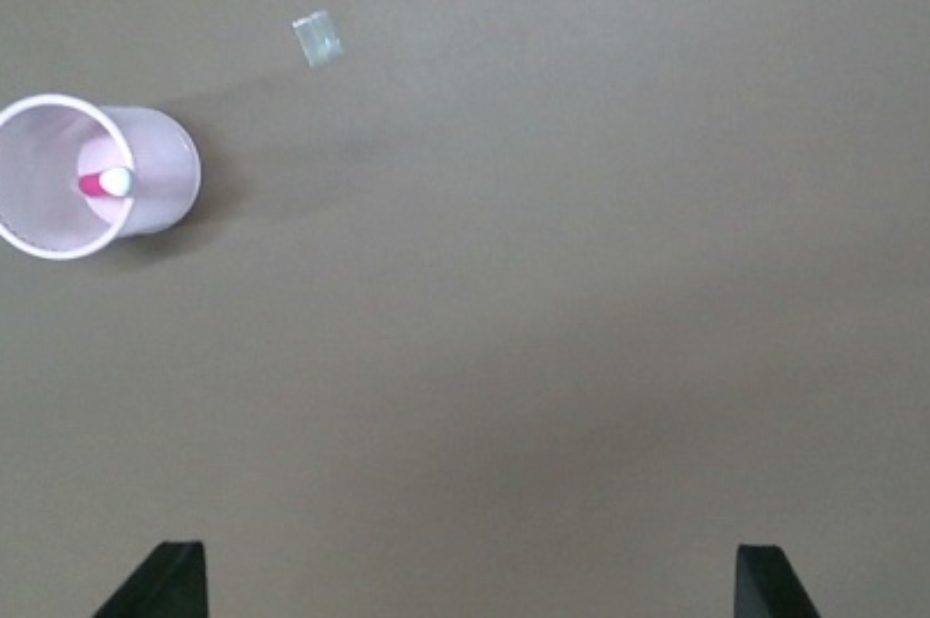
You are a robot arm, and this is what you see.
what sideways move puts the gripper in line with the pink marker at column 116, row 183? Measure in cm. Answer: Should be 20.3 centimeters left.
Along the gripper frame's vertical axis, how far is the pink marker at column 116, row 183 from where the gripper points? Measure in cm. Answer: Move the gripper 5.6 centimeters up.
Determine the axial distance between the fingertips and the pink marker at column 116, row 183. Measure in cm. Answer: 30.0 centimeters or so.
